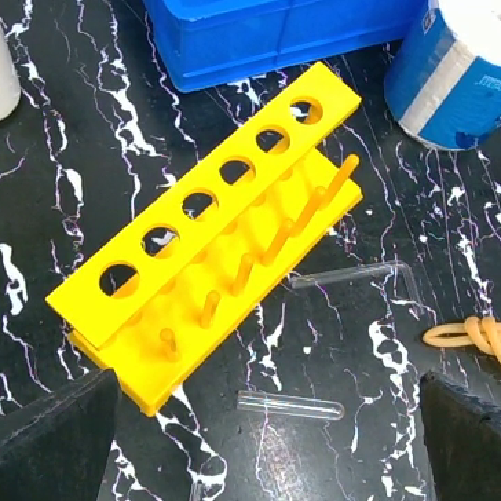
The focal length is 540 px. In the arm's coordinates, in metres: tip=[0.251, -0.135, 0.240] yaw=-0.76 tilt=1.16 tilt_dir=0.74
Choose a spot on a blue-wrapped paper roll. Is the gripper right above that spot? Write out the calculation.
Blue-wrapped paper roll: at (486, 39)
Where the gripper would land: (208, 436)
Offset right in the picture ~ 0.168 m
Offset up in the picture ~ 0.260 m
Picture right, in the arm's axes = (cos(yaw), sin(yaw)) = (cos(-0.76), sin(-0.76)) = (0.725, -0.689)
Picture up, in the arm's axes = (-sin(yaw), cos(yaw)) = (0.689, 0.725)
Move = offset right * picture right + offset up * picture up = 0.168 * (0.725, -0.689) + 0.260 * (0.689, 0.725) = (0.301, 0.073) m
Goal = tip + move = (0.251, -0.135) + (0.301, 0.073) = (0.552, -0.062) m
Length of the move = sqrt(0.301**2 + 0.073**2) = 0.310 m
Lined up (within 0.02 m)? 0.310 >= 0.02, so no
